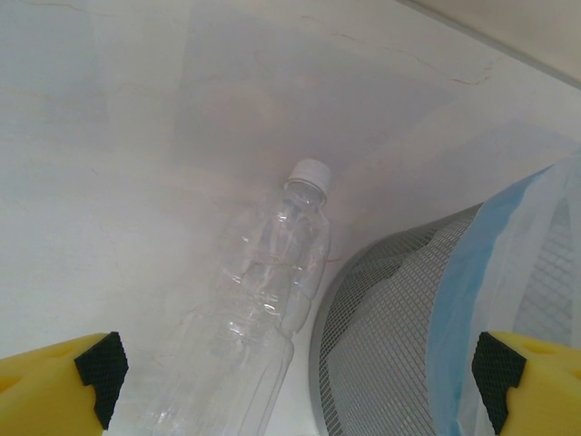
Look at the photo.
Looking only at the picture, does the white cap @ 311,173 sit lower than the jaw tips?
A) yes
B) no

B) no

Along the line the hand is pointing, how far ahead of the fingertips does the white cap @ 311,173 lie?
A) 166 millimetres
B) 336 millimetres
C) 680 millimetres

A) 166 millimetres

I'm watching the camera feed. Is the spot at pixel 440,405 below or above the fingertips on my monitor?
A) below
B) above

A) below

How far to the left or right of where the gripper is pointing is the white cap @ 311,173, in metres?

0.012 metres right

